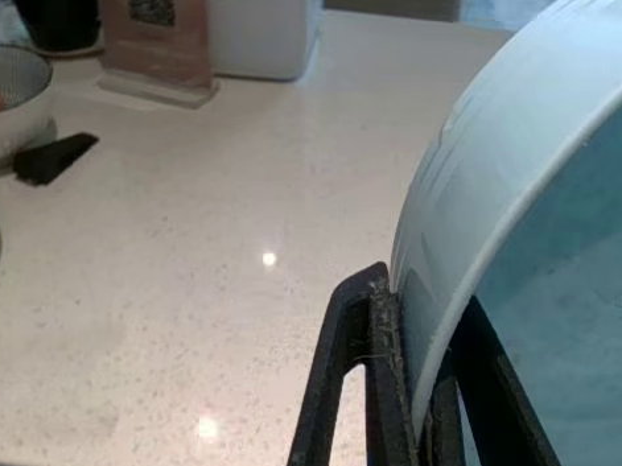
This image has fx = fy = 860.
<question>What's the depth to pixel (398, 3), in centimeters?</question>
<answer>224.4 centimeters</answer>
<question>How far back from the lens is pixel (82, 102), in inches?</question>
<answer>28.0 inches</answer>
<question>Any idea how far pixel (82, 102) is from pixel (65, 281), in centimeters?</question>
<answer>22.5 centimeters</answer>
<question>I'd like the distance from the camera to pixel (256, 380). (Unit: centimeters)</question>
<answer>47.2 centimeters</answer>
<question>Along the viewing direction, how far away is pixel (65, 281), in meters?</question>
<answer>0.534 meters</answer>
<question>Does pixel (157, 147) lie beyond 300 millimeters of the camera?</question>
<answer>Yes</answer>
